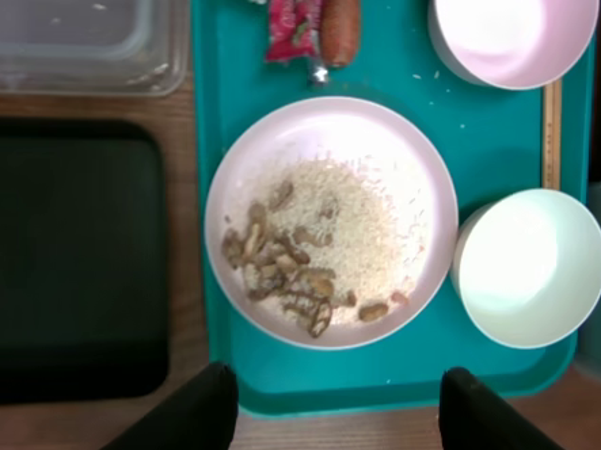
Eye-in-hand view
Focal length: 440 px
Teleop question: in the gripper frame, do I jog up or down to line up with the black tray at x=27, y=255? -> Go down.
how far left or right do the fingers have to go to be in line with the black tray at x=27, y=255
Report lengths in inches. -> Probably 8.9 in left.
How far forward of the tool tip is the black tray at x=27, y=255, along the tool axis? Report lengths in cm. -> 20.3 cm forward.
